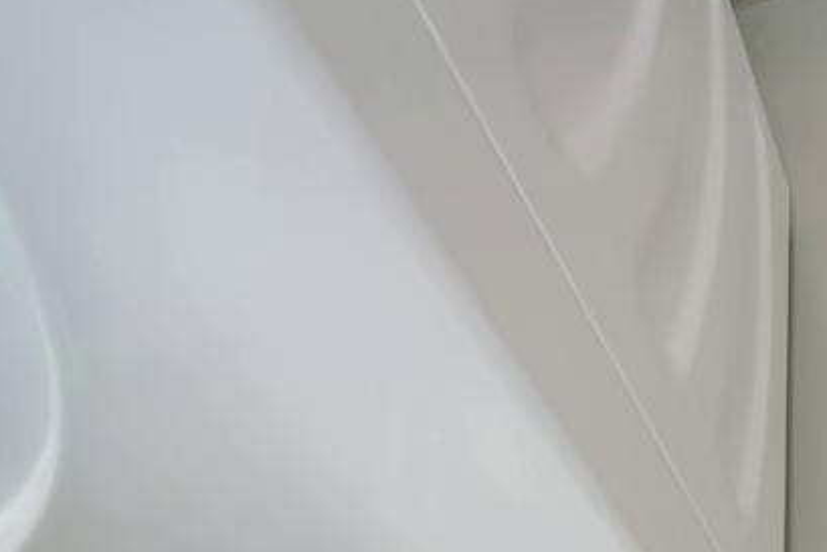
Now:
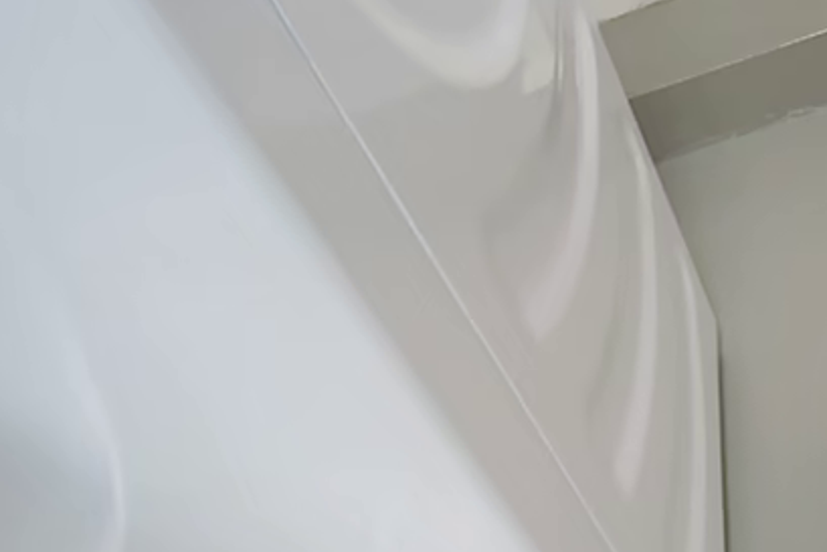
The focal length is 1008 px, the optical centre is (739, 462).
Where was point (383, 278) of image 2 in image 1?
[375, 76]
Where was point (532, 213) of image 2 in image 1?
[583, 26]
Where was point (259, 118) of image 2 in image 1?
out of view
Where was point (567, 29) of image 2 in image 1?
out of view
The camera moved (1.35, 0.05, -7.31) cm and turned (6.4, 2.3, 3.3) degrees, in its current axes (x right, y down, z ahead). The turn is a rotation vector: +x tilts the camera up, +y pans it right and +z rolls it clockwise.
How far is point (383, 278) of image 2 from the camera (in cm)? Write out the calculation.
Same point in image 1: (375, 76)
Lens distortion: small
Without the rotation = (375, 76) rotated by (-6.4, -2.3, -3.3) degrees = (324, 217)
Shift in y = 217 − 278 = -61 px
Pixels from centre = 217 − 462 = -245 px
Depth = (focal length × move down − pixels from centre × move ahead) ÷ shift = (1008 × 0.05 − (-245) × (-7.31)) ÷ (-61) = (50.4 − 1790.95) ÷ (-61) = -1740.55 ÷ (-61) = 28.5 cm
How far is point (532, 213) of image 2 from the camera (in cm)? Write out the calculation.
Same point in image 1: (583, 26)
Lens distortion: small
Without the rotation = (583, 26) rotated by (-6.4, -2.3, -3.3) degrees = (527, 162)
Shift in y = 162 − 213 = -51 px
Pixels from centre = 162 − 462 = -300 px
Depth = (focal length × move down − pixels from centre × move ahead) ÷ shift = (1008 × 0.05 − (-300) × (-7.31)) ÷ (-51) = (50.4 − 2193) ÷ (-51) = -2142.6 ÷ (-51) = 42.0 cm
